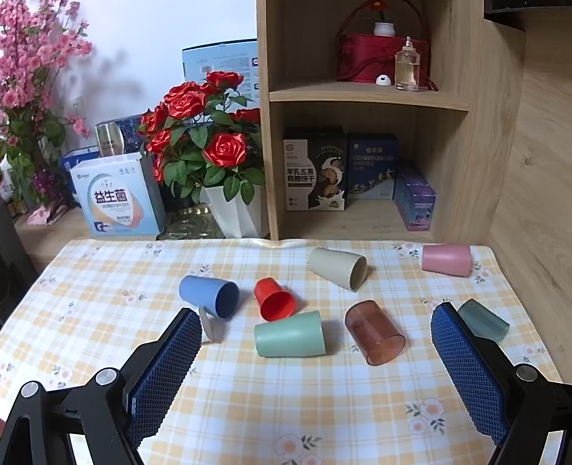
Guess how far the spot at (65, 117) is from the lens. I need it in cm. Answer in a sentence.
The depth of the spot at (65, 117) is 87.2cm.

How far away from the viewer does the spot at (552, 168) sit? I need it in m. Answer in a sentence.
The camera is separated from the spot at (552, 168) by 0.400m.

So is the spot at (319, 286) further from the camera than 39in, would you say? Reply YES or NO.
NO.

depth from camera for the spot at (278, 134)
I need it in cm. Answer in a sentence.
The spot at (278, 134) sits 68.7cm from the camera.

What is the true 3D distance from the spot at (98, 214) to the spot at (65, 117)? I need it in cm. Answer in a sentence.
The straight-line distance between the spot at (98, 214) and the spot at (65, 117) is 44.4cm.

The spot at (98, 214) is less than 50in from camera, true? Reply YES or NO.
YES.

